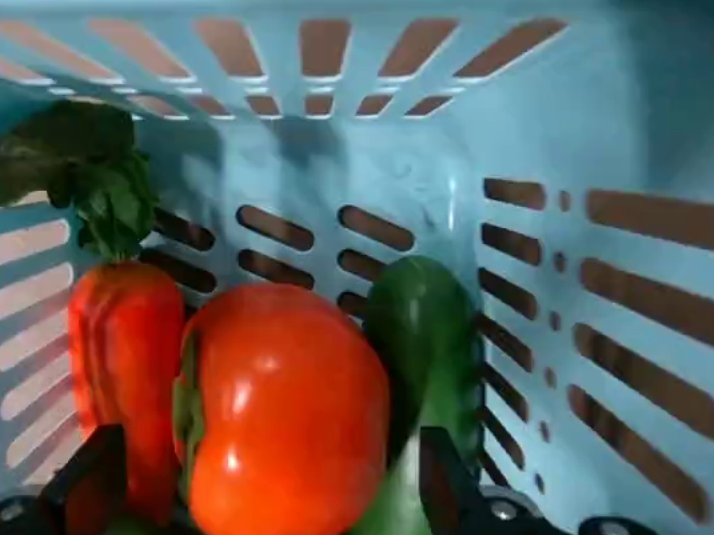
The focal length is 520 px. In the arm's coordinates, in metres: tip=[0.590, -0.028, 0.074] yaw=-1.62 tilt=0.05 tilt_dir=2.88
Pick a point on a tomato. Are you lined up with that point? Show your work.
Tomato: pixel (286, 418)
Going straight down, the gripper lands at: (276, 432)
Error right in the image ~ 0.003 m
Error up in the image ~ 0.008 m
Image right, in the arm's axes = (cos(yaw), sin(yaw)) = (cos(-1.62), sin(-1.62)) = (-0.049, -0.999)
Image up, in the arm's axes = (-sin(yaw), cos(yaw)) = (0.999, -0.049)
Move = error right * image right + error up * image up = 0.003 * (-0.049, -0.999) + 0.008 * (0.999, -0.049) = (0.008, -0.003) m
Target = tip + move = (0.590, -0.028) + (0.008, -0.003) = (0.598, -0.031) m
Distance to move = sqrt(0.008**2 + (-0.003)**2) = 0.009 m
Lined up (within 0.02 m)? 0.009 < 0.02, so yes
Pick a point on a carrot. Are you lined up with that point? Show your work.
Carrot: pixel (126, 378)
Going straight down, the gripper lands at: (276, 432)
Error right in the image ~ -0.054 m
Error up in the image ~ 0.007 m
Image right, in the arm's axes = (cos(yaw), sin(yaw)) = (cos(-1.62), sin(-1.62)) = (-0.049, -0.999)
Image up, in the arm's axes = (-sin(yaw), cos(yaw)) = (0.999, -0.049)
Move = error right * image right + error up * image up = -0.054 * (-0.049, -0.999) + 0.007 * (0.999, -0.049) = (0.010, 0.054) m
Target = tip + move = (0.590, -0.028) + (0.010, 0.054) = (0.600, 0.026) m
Distance to move = sqrt(0.010**2 + 0.054**2) = 0.055 m
Lined up (within 0.02 m)? 0.055 >= 0.02, so no
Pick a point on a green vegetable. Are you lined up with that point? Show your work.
Green vegetable: pixel (421, 398)
Going straight down, the gripper lands at: (276, 432)
Error right in the image ~ 0.049 m
Error up in the image ~ -0.003 m
Image right, in the arm's axes = (cos(yaw), sin(yaw)) = (cos(-1.62), sin(-1.62)) = (-0.049, -0.999)
Image up, in the arm's axes = (-sin(yaw), cos(yaw)) = (0.999, -0.049)
Move = error right * image right + error up * image up = 0.049 * (-0.049, -0.999) + (-0.003) * (0.999, -0.049) = (-0.005, -0.049) m
Target = tip + move = (0.590, -0.028) + (-0.005, -0.049) = (0.585, -0.077) m
Distance to move = sqrt((-0.005)**2 + (-0.049)**2) = 0.049 m
Lined up (within 0.02 m)? 0.049 >= 0.02, so no
